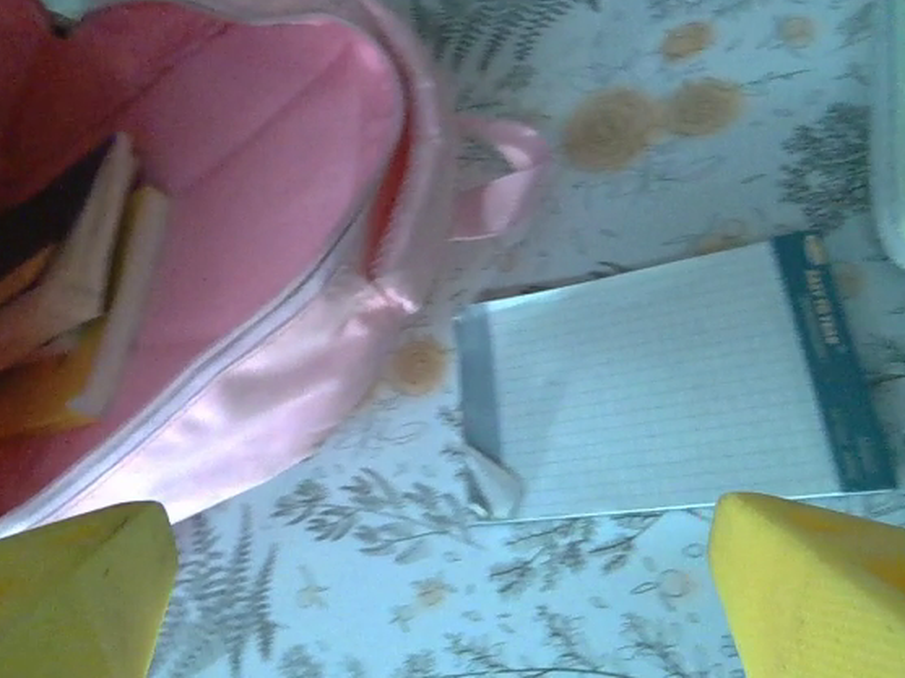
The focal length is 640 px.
Please report the distance between the lens and the bag at pixel 189,69. (in centimeters)
34
Is the gap between the fingertips and the teal binding strip at pixel 860,449 smaller than 10 centimeters? Answer yes or no.
No.
Which side would I find the bag at pixel 189,69 on relative to my fingers, left or right?
left
